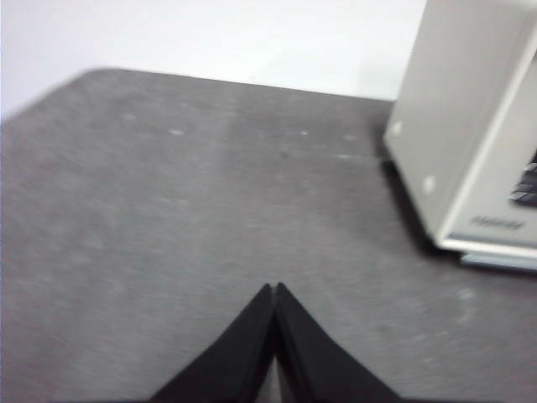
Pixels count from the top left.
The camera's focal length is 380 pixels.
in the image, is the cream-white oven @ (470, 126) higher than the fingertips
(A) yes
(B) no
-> (A)
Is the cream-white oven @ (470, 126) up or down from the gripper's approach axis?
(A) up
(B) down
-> (A)
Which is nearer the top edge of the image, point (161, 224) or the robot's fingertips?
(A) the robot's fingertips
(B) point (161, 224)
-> (B)
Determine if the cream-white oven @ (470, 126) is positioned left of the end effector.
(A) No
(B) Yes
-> (A)
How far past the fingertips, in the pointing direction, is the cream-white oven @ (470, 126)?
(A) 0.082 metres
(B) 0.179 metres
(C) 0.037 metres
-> (B)
